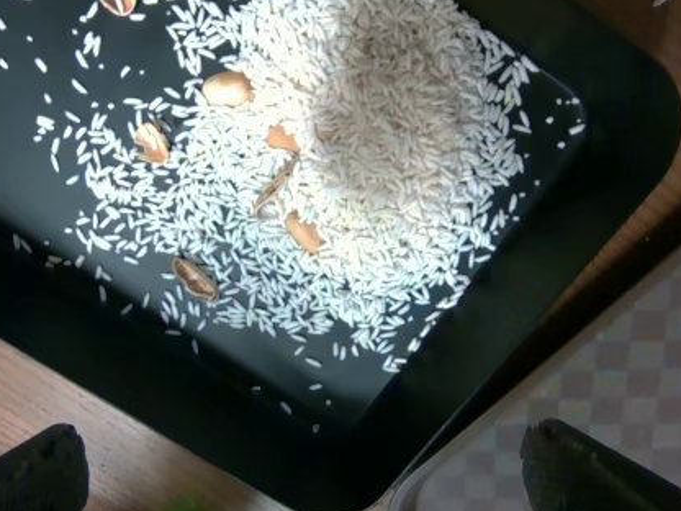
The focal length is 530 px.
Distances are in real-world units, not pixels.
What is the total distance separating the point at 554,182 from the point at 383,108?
6.7cm

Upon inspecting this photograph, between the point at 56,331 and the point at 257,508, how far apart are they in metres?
0.128

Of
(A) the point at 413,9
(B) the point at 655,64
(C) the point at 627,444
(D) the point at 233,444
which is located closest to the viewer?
(B) the point at 655,64

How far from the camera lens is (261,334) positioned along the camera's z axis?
0.218 metres

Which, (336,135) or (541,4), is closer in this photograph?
(541,4)

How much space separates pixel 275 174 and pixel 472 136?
0.071m

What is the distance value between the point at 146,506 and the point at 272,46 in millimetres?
221

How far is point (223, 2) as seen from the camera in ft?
0.593

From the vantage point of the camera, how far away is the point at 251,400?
0.739 ft

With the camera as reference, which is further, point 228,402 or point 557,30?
point 228,402

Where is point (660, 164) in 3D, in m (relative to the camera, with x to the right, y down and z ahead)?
(0.090, -0.026, 0.157)

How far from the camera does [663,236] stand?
204 mm

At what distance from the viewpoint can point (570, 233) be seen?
6.99 inches

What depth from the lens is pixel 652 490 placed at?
0.229 feet

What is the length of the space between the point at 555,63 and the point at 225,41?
11.2 cm

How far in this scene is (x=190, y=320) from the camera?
0.714 feet

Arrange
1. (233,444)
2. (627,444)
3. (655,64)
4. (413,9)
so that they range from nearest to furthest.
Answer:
(655,64), (413,9), (233,444), (627,444)

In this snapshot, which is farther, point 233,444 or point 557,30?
point 233,444

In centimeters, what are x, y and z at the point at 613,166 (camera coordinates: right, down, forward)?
(8.7, -2.9, 17.8)

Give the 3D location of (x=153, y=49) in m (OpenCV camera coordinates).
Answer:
(-0.067, -0.073, 0.186)

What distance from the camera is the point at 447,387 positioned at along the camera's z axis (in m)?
0.193

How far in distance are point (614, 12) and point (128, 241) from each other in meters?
0.192

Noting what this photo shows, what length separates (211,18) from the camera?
0.597 ft
